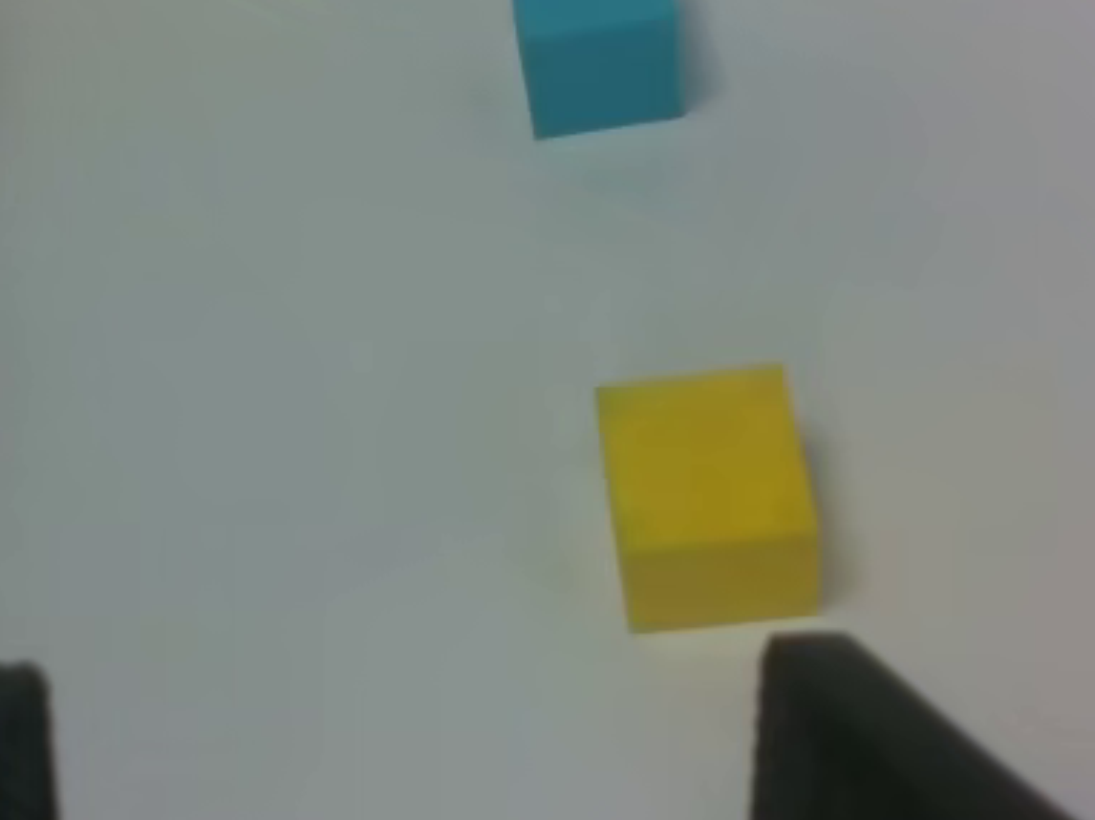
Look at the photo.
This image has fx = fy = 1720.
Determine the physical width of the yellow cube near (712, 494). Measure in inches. 1.6 in
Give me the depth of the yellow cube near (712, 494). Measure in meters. 0.354 m
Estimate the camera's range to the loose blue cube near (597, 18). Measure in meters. 0.431 m
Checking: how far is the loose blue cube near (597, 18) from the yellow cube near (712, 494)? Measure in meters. 0.135 m
